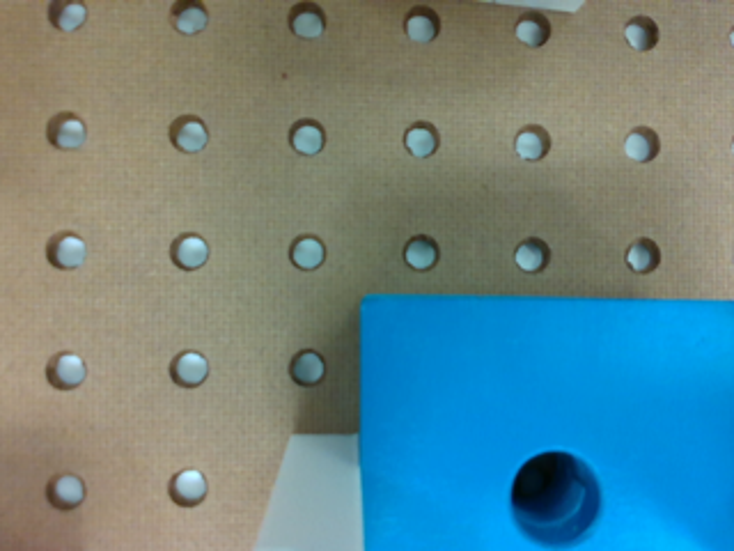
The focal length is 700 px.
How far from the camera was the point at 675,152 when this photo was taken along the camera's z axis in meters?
0.163

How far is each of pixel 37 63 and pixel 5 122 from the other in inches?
0.57

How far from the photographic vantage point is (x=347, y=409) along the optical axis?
0.511 ft

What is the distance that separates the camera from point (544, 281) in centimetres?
16.0

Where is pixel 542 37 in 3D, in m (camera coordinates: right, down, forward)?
(0.040, -0.054, 0.162)

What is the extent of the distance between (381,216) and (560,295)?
0.044m

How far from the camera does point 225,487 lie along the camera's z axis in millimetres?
153

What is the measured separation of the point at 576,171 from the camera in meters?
0.161

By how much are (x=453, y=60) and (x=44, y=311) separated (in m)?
0.104

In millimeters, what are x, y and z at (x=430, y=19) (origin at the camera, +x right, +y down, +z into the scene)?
(14, -58, 161)

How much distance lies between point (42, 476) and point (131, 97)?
3.26 inches

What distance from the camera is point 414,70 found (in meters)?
0.158

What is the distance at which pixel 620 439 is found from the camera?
0.388 ft

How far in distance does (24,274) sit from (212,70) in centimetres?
5.9

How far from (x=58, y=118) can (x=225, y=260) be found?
0.047 metres

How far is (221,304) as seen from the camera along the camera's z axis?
0.153 meters

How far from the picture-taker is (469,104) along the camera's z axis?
0.159m

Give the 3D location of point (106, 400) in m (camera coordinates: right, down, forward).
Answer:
(-0.056, 0.027, 0.151)
